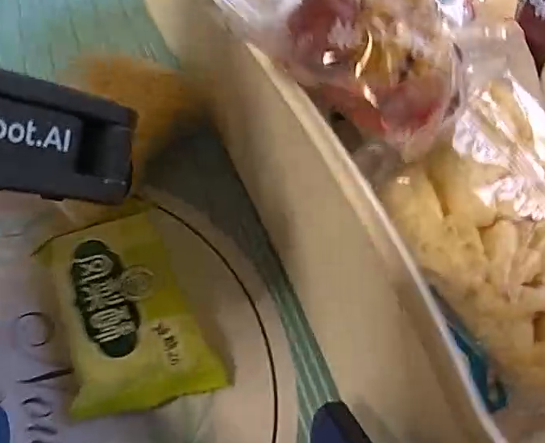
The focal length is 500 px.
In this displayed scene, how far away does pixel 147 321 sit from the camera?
0.546ft

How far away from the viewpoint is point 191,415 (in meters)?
0.15

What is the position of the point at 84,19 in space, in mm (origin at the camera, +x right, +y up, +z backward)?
(-112, 131, -278)

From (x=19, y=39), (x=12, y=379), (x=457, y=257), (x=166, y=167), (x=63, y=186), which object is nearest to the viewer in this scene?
(x=63, y=186)

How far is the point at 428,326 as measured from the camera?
84 millimetres

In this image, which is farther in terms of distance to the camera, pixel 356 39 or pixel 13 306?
pixel 13 306

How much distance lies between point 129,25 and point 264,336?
0.682 feet

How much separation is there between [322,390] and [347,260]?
61mm

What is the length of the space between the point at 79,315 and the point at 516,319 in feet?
0.47

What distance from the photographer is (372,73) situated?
0.11 m

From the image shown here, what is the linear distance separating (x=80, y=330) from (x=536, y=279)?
0.482 feet

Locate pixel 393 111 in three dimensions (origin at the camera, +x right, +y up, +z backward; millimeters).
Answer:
(27, 24, -106)

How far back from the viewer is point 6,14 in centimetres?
28.7

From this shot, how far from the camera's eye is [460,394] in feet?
0.25

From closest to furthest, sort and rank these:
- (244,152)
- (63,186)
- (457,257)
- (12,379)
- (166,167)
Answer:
(63,186)
(457,257)
(12,379)
(244,152)
(166,167)

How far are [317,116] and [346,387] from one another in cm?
8.8

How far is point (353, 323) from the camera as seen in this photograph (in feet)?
0.42

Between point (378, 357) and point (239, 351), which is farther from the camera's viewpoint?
point (239, 351)

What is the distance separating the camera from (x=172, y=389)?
6.05 inches

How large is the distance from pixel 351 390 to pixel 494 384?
0.05 m

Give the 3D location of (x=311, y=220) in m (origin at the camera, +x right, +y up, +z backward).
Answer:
(0.011, 0.000, -0.136)

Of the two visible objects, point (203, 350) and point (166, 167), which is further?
point (166, 167)

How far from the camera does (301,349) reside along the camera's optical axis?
0.17 metres
